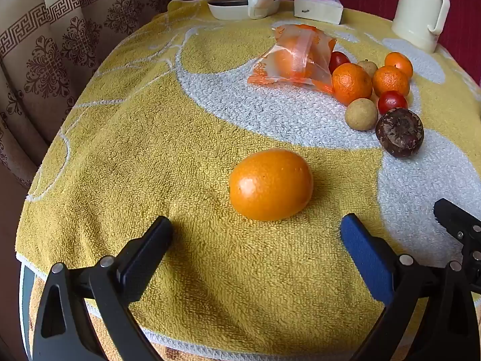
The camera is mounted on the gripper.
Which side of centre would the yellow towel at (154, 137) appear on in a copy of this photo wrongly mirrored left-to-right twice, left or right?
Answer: Left
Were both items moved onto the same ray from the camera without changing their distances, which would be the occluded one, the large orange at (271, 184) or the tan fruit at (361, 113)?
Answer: The tan fruit
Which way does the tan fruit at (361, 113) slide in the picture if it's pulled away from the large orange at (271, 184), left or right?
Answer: Right
